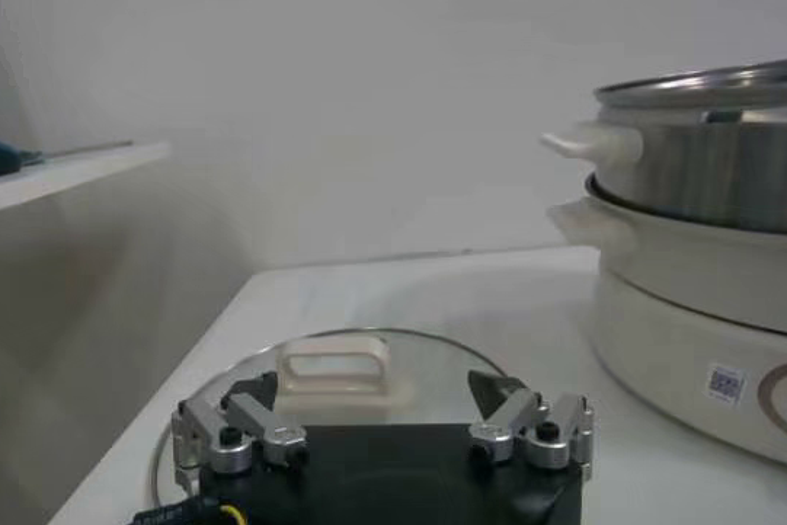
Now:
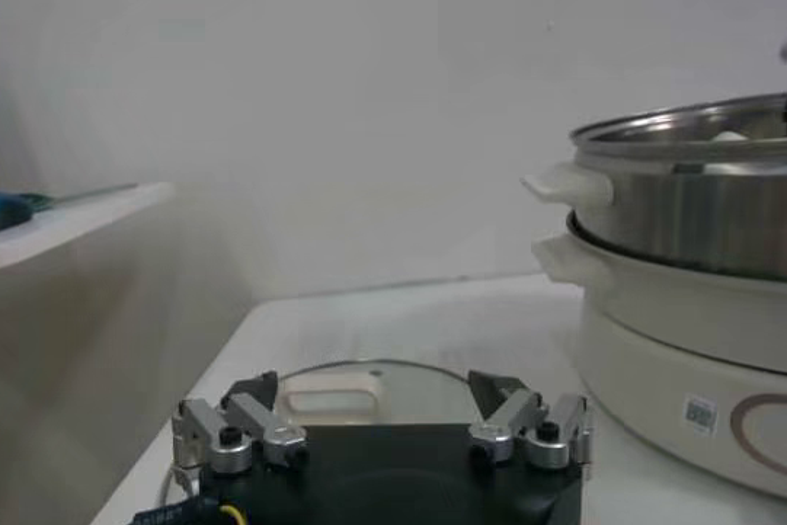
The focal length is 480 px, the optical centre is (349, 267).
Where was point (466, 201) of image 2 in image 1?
[474, 171]
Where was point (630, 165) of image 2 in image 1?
[661, 115]
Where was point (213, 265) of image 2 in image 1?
[210, 232]
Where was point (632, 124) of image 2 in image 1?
[662, 86]
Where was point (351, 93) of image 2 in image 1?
[358, 54]
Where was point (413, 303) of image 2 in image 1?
[416, 275]
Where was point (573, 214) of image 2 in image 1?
[593, 177]
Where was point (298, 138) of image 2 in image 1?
[302, 101]
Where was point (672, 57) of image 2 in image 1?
[696, 24]
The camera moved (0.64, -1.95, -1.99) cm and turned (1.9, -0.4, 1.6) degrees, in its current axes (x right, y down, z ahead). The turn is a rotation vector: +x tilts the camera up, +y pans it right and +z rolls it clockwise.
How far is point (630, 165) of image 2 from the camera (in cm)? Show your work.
Same point in image 1: (661, 115)
Lens distortion: small
Corrected for the turn = (661, 115) rotated by (-1.9, 0.4, -1.6) degrees = (658, 123)
Disparity in y = 123 - 165 = -42 px
Pixels from centre = 123 - 267 = -144 px
Depth = (focal length * move down - pixels from centre * move ahead) / disparity = (480 * (-1.95) - (-144) * (-1.99)) / (-42) = (-936 - 286.56) / (-42) = -1222.56 / (-42) = 29.1 cm
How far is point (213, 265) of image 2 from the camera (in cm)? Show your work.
Same point in image 1: (210, 232)
Lens distortion: small
Corrected for the turn = (210, 232) rotated by (-1.9, 0.4, -1.6) degrees = (213, 252)
Disparity in y = 252 - 265 = -13 px
Pixels from centre = 252 - 267 = -15 px
Depth = (focal length * move down - pixels from centre * move ahead) / disparity = (480 * (-1.95) - (-15) * (-1.99)) / (-13) = (-936 - 29.85) / (-13) = -965.85 / (-13) = 74.3 cm
